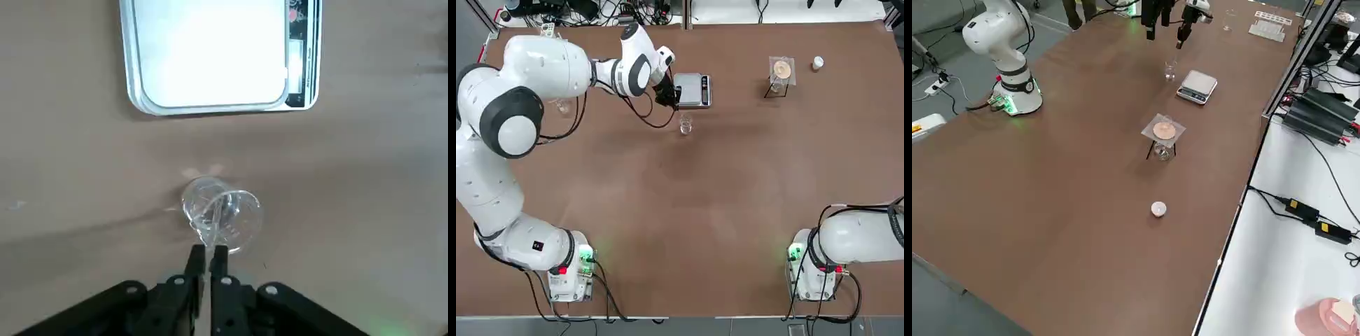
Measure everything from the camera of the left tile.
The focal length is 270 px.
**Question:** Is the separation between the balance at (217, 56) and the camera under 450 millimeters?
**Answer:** Yep.

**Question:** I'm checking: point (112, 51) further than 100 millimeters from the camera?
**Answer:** Yep.

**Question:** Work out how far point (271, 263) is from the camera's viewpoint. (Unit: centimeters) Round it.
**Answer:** 35 centimeters.

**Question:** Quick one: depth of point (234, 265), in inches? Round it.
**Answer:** 13 inches.

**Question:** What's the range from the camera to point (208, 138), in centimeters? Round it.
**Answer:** 28 centimeters.

